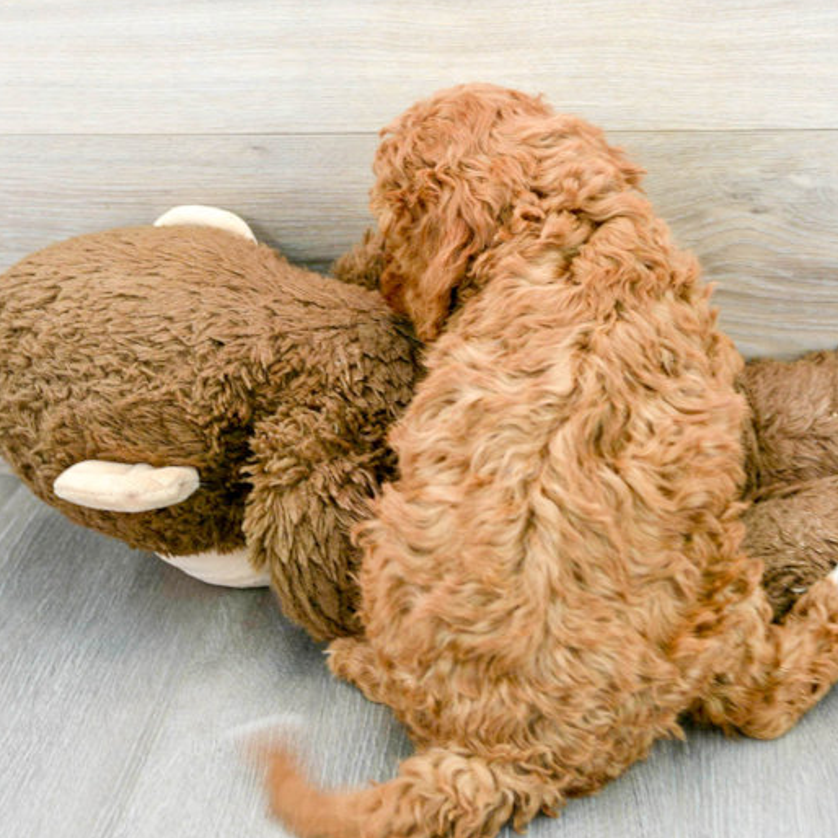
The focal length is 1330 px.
> What is the depth value of the apricot curly puppy at <555, 491>?
51.6 cm.
